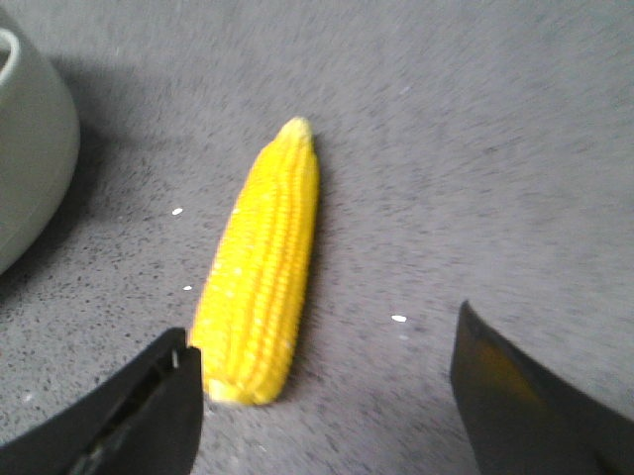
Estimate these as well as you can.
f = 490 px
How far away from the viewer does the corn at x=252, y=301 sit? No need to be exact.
24 centimetres from the camera.
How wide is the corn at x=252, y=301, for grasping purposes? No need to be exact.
Around 5 centimetres across.
